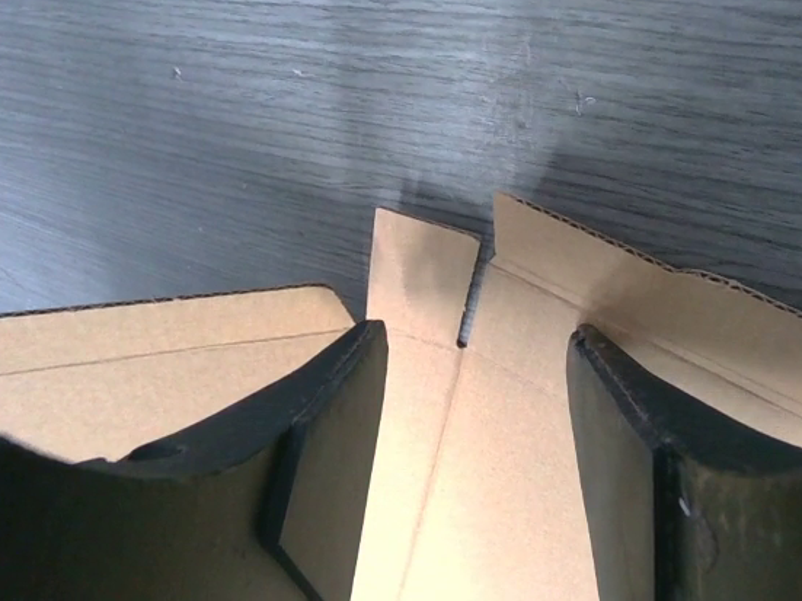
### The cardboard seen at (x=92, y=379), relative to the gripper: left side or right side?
Left.

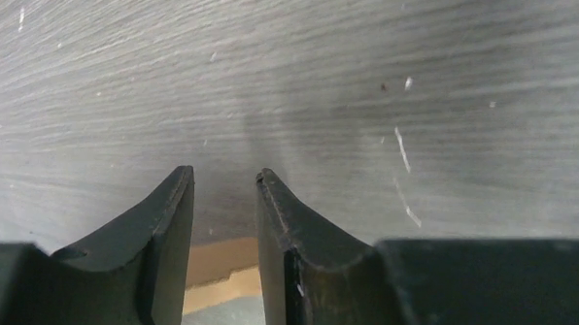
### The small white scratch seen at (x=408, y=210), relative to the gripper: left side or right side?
Right.

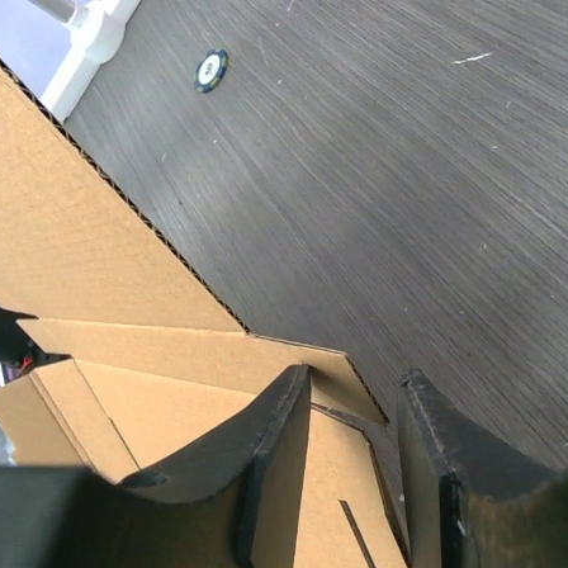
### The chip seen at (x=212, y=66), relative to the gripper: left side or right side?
Left.

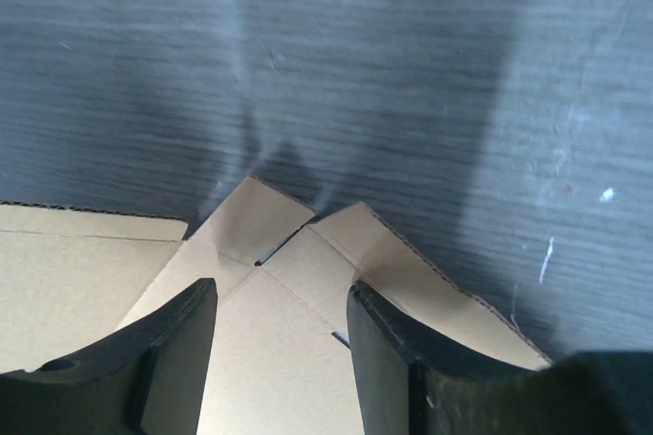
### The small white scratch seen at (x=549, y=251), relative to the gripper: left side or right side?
Right.

